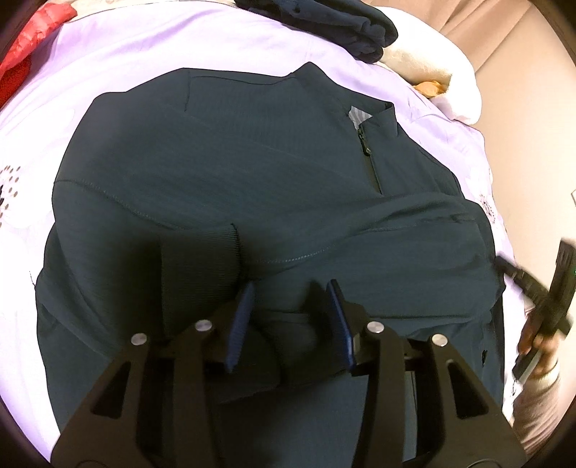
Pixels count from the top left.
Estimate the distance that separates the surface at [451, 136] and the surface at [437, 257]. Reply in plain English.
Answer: Roughly 18.2 inches.
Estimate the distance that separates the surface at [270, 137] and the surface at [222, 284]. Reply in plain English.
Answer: Roughly 4.9 inches.
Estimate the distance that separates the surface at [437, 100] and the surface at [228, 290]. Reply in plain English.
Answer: Roughly 24.4 inches.
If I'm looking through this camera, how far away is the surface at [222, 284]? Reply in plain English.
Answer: The depth is 4.3 inches.
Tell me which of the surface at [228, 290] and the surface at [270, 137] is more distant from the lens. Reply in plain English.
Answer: It would be the surface at [270, 137].
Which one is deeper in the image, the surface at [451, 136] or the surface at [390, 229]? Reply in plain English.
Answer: I'd go with the surface at [451, 136].
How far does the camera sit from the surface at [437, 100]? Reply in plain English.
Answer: 15.7 inches from the camera.
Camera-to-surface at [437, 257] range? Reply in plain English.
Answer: 7.2 inches or so.
